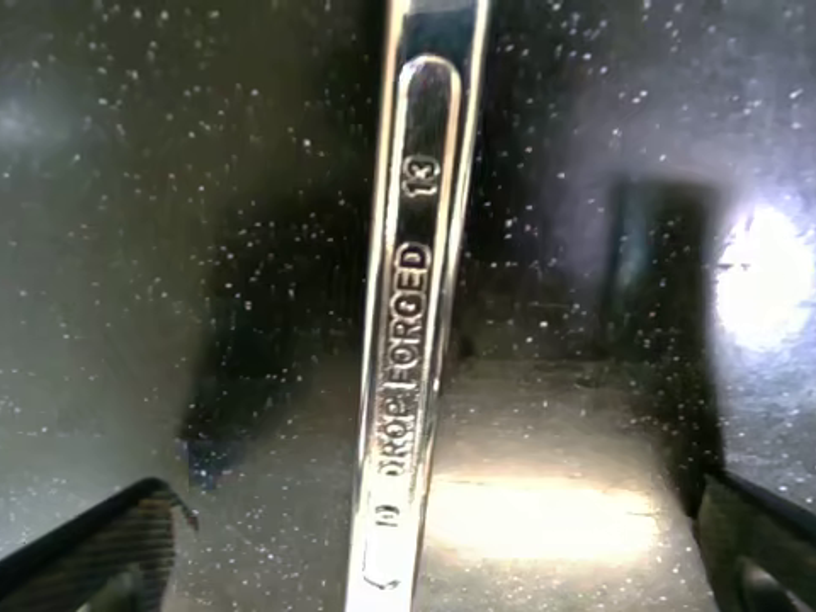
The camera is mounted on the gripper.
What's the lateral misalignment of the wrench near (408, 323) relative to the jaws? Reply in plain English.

For the fingers to line up with the wrench near (408, 323), the hand should shift 2 millimeters to the left.

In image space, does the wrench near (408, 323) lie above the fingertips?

Yes.

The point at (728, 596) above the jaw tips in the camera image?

No.

